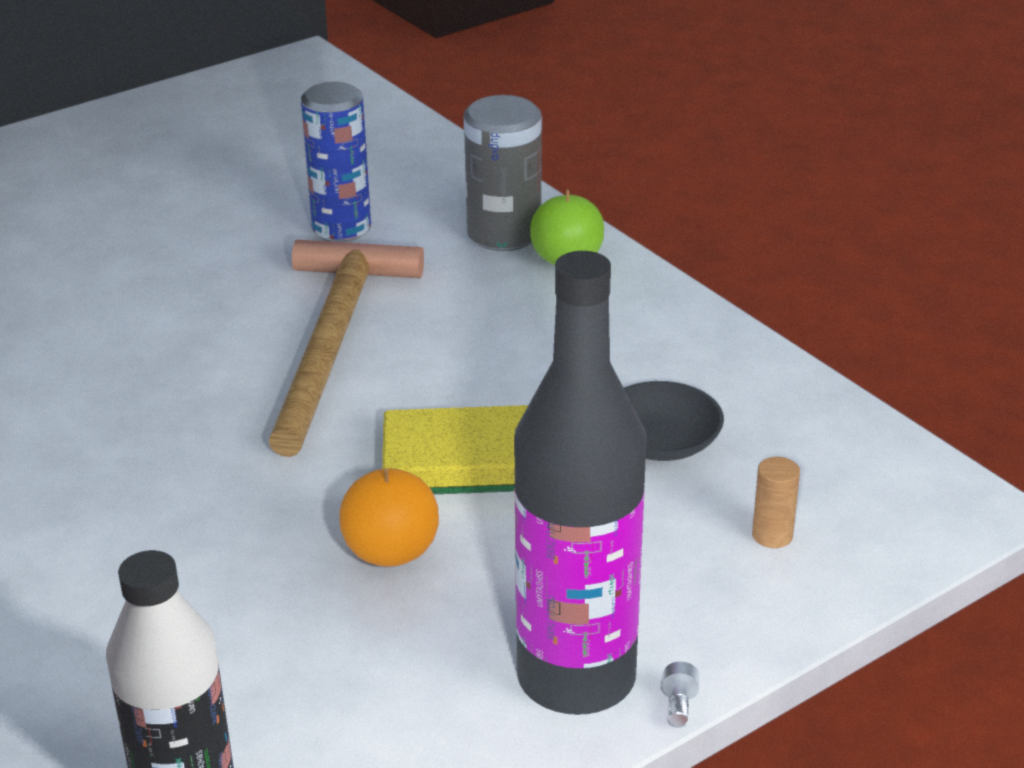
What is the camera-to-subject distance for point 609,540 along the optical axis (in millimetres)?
1001

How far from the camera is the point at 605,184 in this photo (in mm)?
3288

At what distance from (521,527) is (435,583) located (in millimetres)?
177

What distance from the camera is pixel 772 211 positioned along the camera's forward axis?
3198 mm

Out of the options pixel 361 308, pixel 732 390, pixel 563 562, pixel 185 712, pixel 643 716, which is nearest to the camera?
pixel 185 712

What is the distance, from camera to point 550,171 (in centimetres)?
333.2

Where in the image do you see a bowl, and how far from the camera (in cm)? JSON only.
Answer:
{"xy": [675, 418], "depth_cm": 132.0}

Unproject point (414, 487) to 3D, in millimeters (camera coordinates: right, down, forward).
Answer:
(-65, 69, 1169)

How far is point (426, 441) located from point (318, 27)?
786 millimetres

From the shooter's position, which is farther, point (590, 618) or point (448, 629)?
point (448, 629)

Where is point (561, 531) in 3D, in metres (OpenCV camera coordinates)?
(0.028, 0.084, 0.994)

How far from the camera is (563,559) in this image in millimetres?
1006

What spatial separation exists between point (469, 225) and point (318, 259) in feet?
0.458

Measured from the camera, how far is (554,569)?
1.013 meters

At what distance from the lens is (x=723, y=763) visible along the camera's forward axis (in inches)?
82.89

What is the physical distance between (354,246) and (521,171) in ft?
0.512

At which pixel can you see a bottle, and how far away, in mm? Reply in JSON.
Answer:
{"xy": [579, 510], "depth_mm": 983}

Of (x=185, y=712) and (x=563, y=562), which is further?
(x=563, y=562)

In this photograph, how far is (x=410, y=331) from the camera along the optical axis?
1.429m
